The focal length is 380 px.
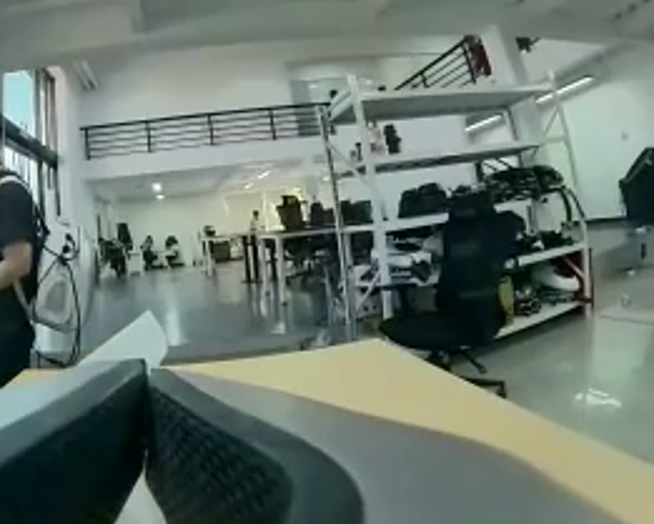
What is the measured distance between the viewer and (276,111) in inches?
186.20

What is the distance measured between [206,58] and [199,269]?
2824mm

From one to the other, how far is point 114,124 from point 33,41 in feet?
6.97

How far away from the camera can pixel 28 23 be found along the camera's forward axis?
1.77m

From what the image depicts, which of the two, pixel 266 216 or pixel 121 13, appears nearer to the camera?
pixel 121 13

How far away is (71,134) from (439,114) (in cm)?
404.4

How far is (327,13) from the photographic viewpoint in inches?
107.24

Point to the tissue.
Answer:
(109, 354)

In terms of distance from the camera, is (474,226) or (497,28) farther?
(497,28)

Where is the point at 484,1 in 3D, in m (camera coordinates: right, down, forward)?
(1.679, -2.280, 3.280)

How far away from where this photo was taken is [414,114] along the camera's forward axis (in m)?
3.00

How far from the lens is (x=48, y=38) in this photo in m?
1.88

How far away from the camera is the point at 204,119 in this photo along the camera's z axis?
4.35 meters

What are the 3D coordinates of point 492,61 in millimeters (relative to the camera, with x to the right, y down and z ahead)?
(1695, -1774, 3517)

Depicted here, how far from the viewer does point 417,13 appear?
10.091ft

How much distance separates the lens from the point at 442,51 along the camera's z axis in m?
6.46

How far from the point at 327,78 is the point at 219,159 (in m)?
1.90

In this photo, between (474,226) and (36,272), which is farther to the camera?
(474,226)
